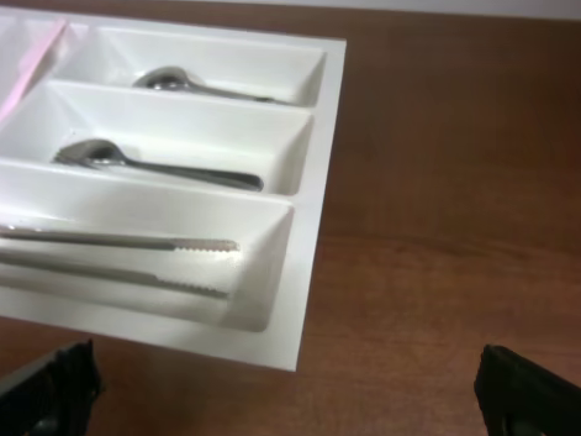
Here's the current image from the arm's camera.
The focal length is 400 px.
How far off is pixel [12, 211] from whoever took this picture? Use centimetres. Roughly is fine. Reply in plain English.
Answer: Its depth is about 31 centimetres.
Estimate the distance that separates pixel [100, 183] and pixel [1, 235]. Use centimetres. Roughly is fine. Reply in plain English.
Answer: Estimated: 9 centimetres.
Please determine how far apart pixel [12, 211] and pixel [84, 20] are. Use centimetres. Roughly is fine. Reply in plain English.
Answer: approx 23 centimetres
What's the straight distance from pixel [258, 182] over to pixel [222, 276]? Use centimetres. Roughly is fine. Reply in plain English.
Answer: The distance is about 9 centimetres.
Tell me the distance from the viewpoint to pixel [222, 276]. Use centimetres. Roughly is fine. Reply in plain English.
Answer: Roughly 28 centimetres from the viewpoint.
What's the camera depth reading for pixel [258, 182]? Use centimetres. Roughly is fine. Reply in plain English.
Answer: The camera is 34 centimetres from pixel [258, 182].
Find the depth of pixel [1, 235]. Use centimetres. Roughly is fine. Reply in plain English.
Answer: Around 29 centimetres.
